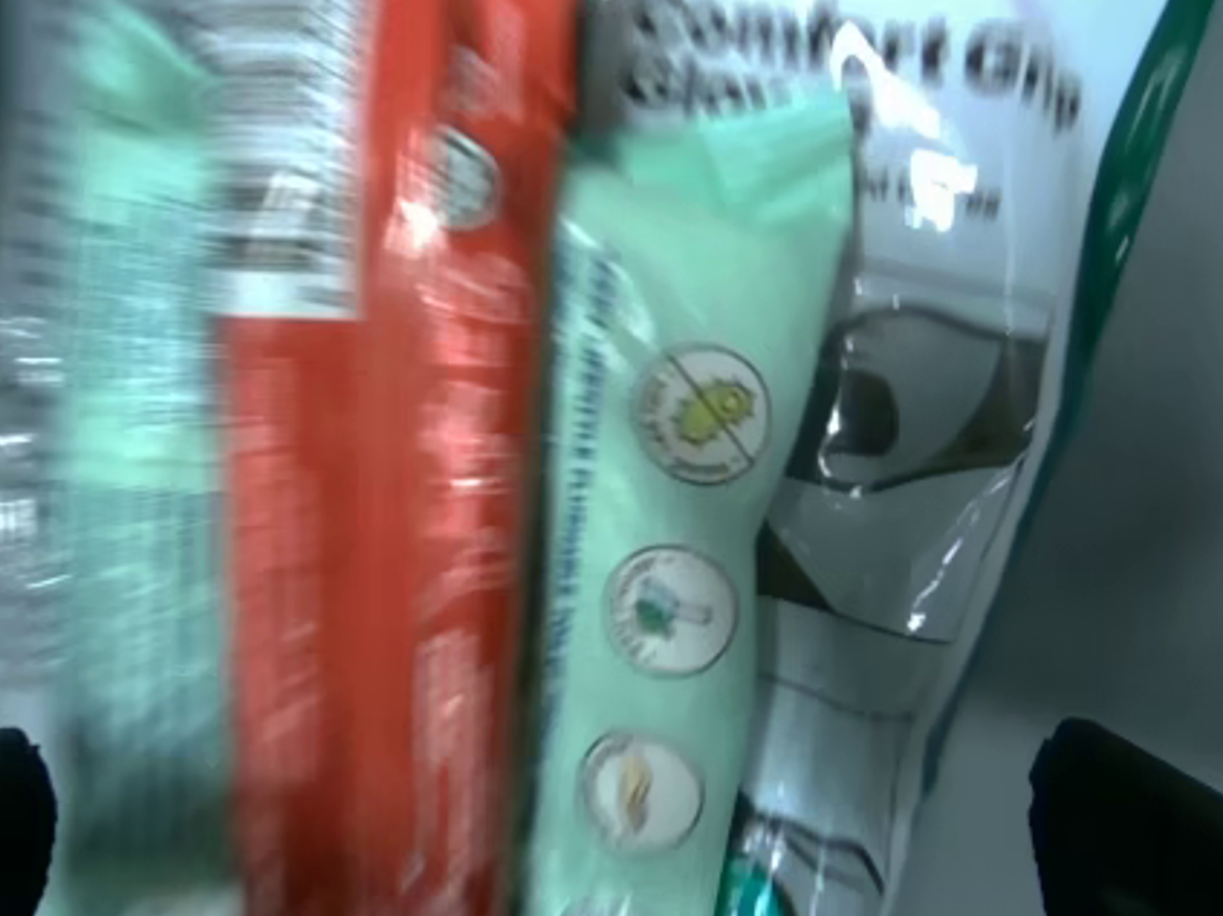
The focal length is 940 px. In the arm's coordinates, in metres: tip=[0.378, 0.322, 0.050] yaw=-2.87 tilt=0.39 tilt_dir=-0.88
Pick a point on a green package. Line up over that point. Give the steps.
Green package: at (704, 209)
Going straight down, the gripper lands at: (533, 778)
Gap right in the picture ≈ 0.015 m
Gap up in the picture ≈ 0.057 m
Picture right, in the arm's axes = (cos(yaw), sin(yaw)) = (cos(-2.87), sin(-2.87)) = (-0.963, -0.268)
Picture up, in the arm's axes = (-sin(yaw), cos(yaw)) = (0.268, -0.963)
Move = gap right * picture right + gap up * picture up = 0.015 * (-0.963, -0.268) + 0.057 * (0.268, -0.963) = (0.001, -0.059) m
Target = tip + move = (0.378, 0.322) + (0.001, -0.059) = (0.379, 0.263) m
Length of the move = sqrt(0.001^2 + (-0.059)^2) = 0.059 m
Already lined up (within 0.02 m)? 0.059 >= 0.02, so no
